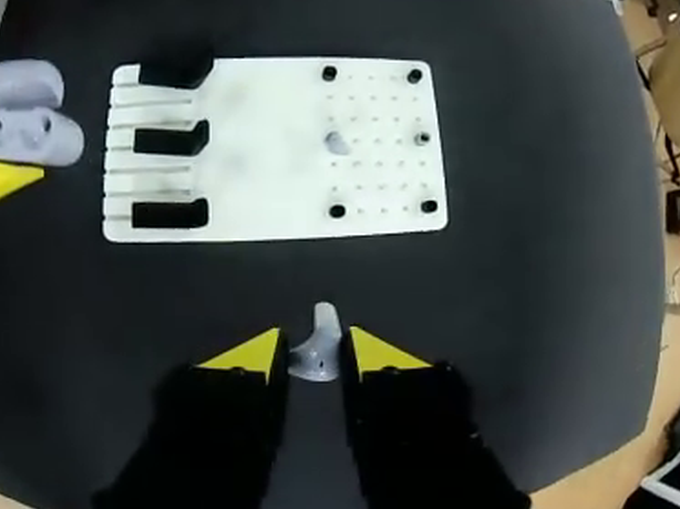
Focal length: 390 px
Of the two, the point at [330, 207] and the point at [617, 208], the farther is the point at [617, 208].
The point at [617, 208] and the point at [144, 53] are 21.3 inches apart.
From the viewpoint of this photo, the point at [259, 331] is 12.3 inches away.
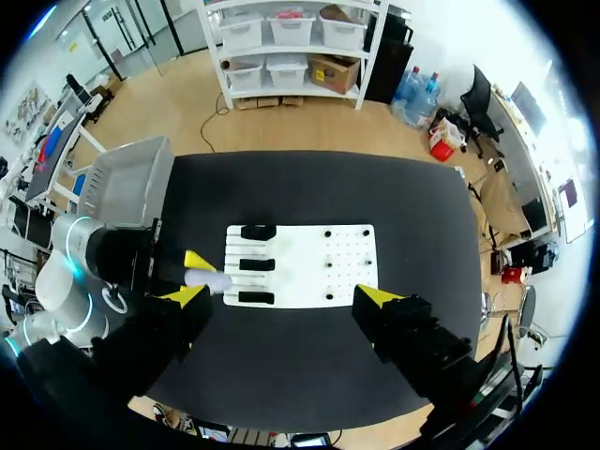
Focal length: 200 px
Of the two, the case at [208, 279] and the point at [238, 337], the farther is the point at [238, 337].
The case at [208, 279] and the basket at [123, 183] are 20.6 inches apart.
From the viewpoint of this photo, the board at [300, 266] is 14.2 inches away.
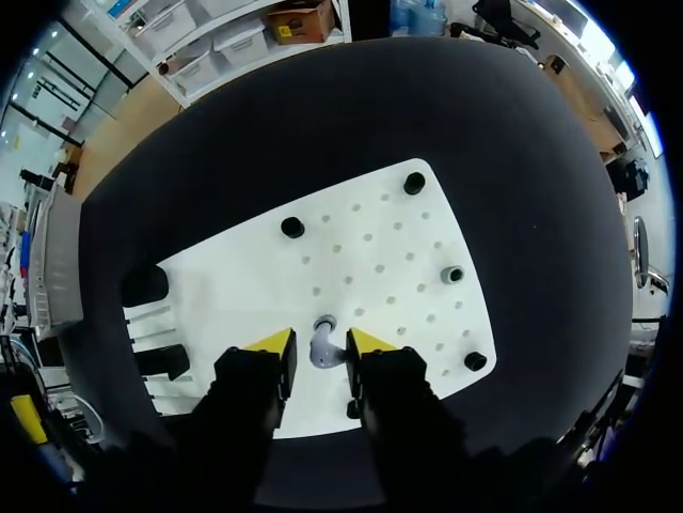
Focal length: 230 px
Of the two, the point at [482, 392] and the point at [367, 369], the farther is the point at [482, 392].
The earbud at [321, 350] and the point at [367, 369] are 1.1 inches apart.
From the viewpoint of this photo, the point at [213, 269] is 5.7 inches away.
